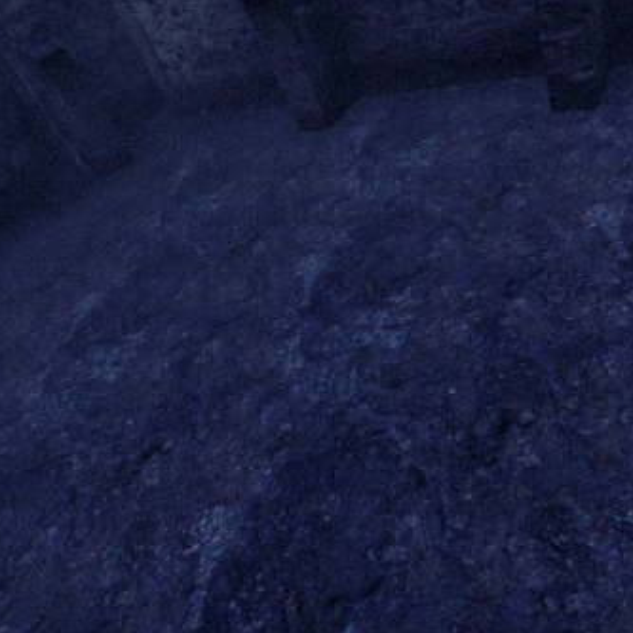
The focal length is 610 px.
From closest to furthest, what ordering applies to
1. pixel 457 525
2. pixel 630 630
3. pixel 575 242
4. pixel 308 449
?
1. pixel 630 630
2. pixel 457 525
3. pixel 308 449
4. pixel 575 242

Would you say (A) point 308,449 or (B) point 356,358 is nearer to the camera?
(A) point 308,449

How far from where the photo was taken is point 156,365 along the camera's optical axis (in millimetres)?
7002

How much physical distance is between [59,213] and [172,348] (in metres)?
5.86

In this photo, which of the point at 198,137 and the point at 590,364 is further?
the point at 198,137

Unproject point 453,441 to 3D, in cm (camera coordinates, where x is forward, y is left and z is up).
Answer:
(469, -109, -98)

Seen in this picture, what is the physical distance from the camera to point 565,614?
3.49 m

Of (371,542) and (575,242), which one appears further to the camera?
(575,242)

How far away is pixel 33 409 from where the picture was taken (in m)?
7.31

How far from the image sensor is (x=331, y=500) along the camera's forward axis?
4.77 meters

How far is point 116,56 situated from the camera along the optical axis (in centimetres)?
1331

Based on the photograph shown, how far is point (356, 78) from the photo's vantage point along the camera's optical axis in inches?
410

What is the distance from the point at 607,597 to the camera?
11.3 ft

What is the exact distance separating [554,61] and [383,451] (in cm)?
550

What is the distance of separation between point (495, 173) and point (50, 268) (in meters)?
6.91

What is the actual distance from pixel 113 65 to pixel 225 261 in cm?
747

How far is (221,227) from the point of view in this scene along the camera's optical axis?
890cm

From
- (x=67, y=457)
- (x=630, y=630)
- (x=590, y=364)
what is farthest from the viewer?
(x=67, y=457)

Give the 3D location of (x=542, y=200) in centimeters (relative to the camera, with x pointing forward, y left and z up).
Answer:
(647, -253, 129)

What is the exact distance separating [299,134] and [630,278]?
21.9 feet

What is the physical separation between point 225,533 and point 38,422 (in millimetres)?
3133

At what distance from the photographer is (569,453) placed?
4.20 metres

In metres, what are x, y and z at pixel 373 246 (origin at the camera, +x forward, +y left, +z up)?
(7.09, -0.70, 0.83)
